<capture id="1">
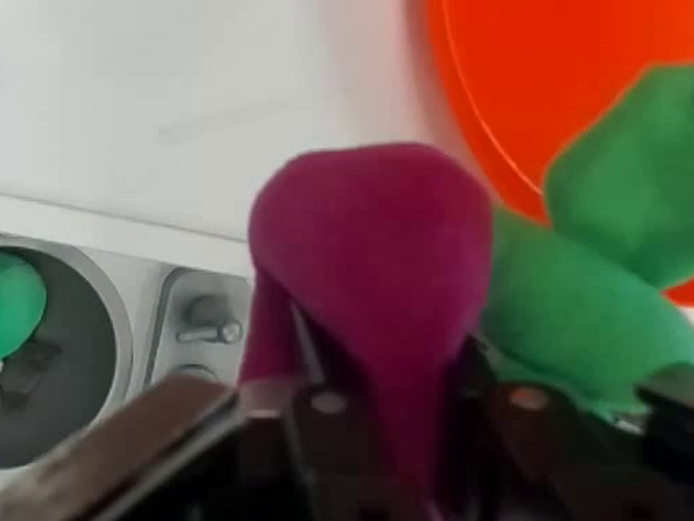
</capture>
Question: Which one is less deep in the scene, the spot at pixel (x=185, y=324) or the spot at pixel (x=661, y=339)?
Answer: spot at pixel (x=661, y=339)

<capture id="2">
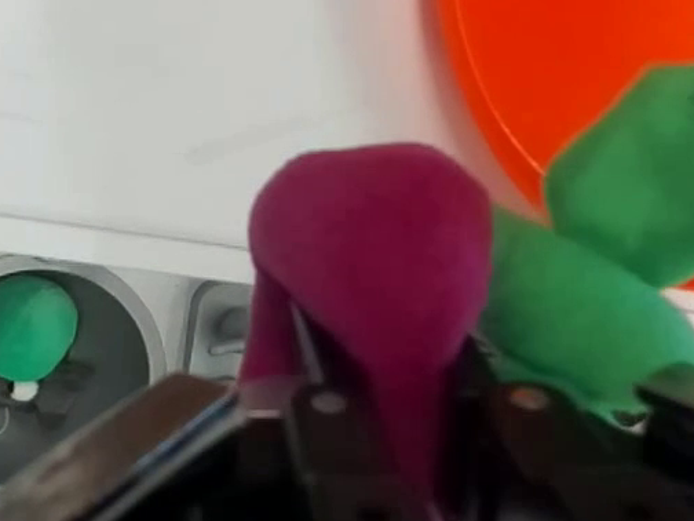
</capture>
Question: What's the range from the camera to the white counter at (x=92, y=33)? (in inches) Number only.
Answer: 9.5

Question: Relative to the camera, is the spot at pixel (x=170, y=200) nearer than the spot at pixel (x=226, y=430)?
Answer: No

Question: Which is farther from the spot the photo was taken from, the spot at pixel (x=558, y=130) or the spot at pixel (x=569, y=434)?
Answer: spot at pixel (x=558, y=130)

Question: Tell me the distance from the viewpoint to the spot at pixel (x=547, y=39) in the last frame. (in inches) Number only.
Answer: 11.0

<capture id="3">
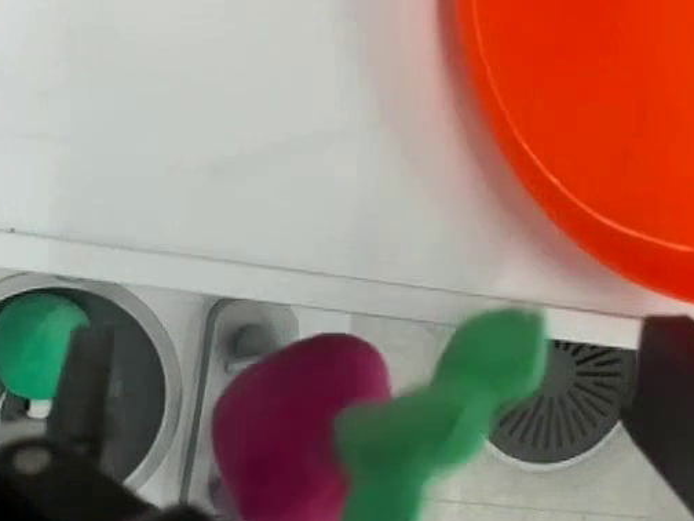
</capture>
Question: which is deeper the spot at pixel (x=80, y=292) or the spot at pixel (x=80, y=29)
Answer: spot at pixel (x=80, y=292)

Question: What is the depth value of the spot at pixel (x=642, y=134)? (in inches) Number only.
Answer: 11.5

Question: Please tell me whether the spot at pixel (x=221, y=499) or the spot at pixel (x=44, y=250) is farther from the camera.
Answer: spot at pixel (x=221, y=499)

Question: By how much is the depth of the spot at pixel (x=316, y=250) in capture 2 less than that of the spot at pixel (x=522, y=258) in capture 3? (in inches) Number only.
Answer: 5.6

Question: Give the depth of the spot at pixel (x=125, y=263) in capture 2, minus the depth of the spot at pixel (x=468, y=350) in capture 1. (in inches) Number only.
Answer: 4.0

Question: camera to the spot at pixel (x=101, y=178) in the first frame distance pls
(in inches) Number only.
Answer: 9.4

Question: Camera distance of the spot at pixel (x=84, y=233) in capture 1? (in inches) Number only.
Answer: 9.4

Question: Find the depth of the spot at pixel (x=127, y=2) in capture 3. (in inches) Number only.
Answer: 9.6

